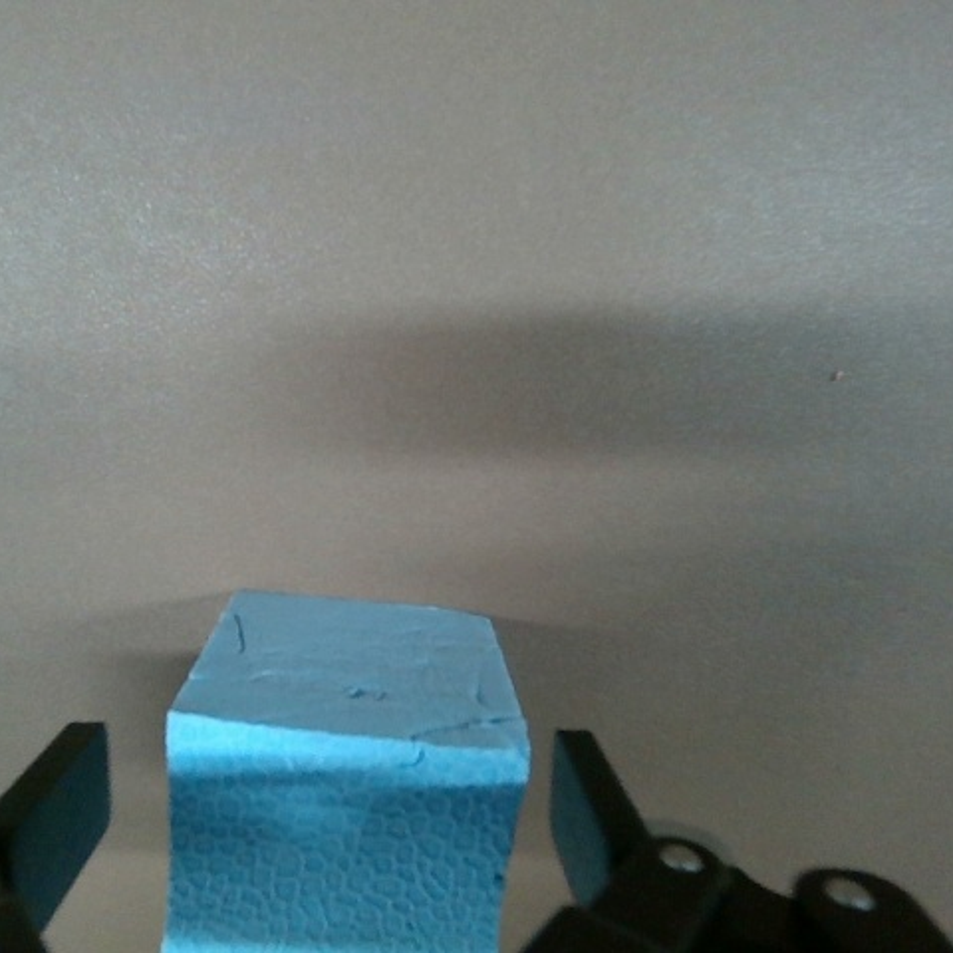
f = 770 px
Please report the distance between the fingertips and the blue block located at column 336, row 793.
52 mm
